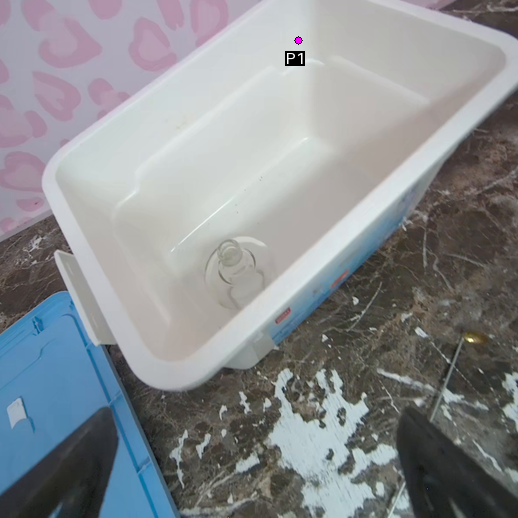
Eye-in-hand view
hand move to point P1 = right by 2.2 inches, then up by 5.8 inches, then forward by 13.3 inches
